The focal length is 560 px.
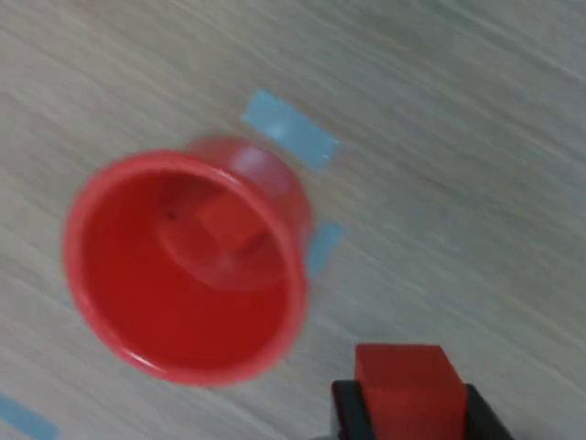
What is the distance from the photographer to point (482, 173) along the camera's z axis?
0.818 feet

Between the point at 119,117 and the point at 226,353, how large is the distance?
12.6cm

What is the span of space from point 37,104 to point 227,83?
0.324ft

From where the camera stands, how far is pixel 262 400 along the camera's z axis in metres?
0.32

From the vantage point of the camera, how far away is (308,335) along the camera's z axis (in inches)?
11.66

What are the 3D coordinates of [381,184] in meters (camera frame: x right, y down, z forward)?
(0.042, -0.017, 0.260)

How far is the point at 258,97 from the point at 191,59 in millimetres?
35

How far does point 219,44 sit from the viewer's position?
0.827 feet

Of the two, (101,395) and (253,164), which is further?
(101,395)

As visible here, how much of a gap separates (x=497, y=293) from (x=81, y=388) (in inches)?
9.63

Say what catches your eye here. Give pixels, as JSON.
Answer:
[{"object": "held cube", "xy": [409, 378]}]

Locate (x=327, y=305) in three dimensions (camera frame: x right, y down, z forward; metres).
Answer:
(0.018, 0.043, 0.288)

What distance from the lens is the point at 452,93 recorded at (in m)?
0.24

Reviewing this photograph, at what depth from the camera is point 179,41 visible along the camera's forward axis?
25.5cm

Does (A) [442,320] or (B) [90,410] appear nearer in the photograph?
(A) [442,320]

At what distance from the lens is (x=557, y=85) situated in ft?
0.76

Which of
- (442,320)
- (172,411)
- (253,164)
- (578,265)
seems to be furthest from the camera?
(172,411)

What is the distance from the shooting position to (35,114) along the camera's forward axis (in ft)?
0.93
